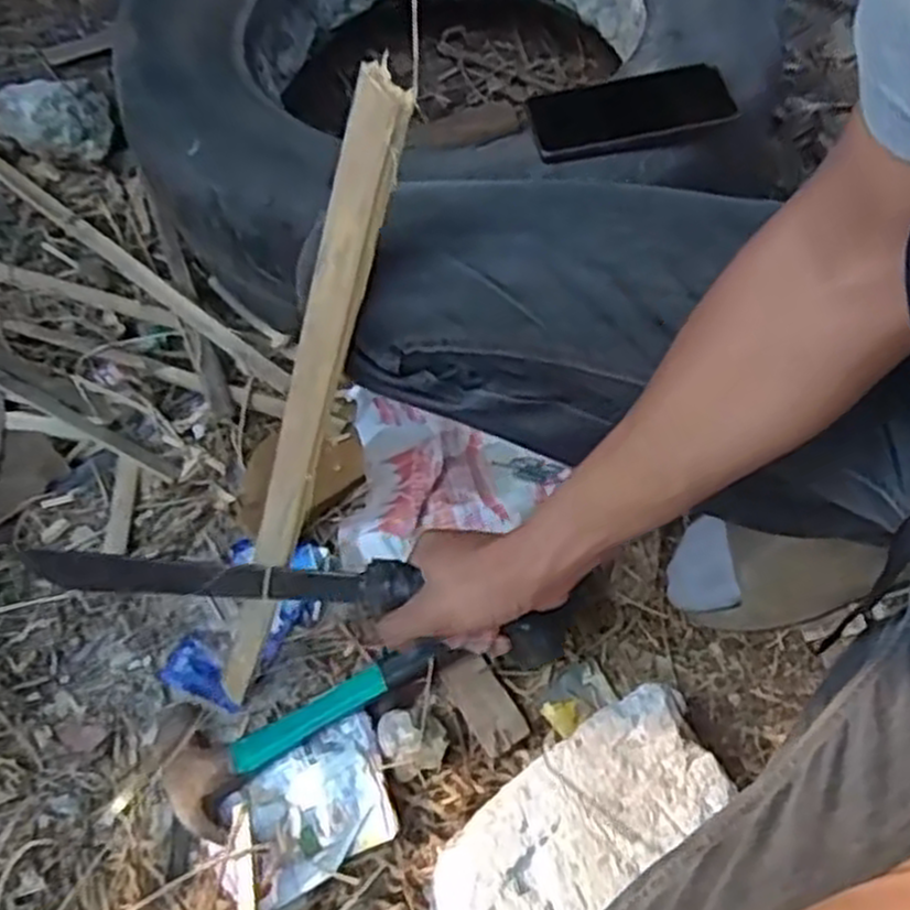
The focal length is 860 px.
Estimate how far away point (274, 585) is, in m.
0.540
